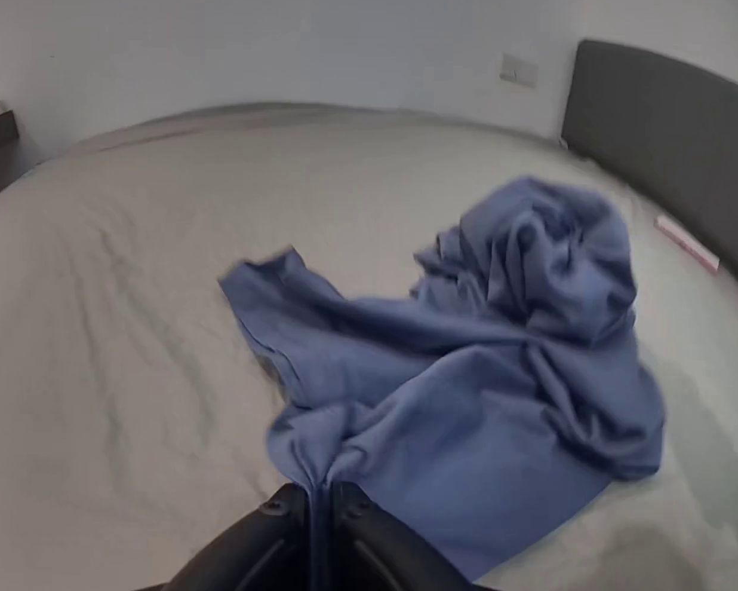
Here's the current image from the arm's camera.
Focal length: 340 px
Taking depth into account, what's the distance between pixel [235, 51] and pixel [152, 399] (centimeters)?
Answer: 119 centimeters.
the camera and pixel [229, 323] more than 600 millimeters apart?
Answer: No.
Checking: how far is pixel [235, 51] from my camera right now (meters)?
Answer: 0.90 meters.
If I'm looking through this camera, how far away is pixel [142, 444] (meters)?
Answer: 0.15 meters.
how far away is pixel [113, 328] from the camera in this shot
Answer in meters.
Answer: 0.22 meters.
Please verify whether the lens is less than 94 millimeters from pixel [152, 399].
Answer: No.
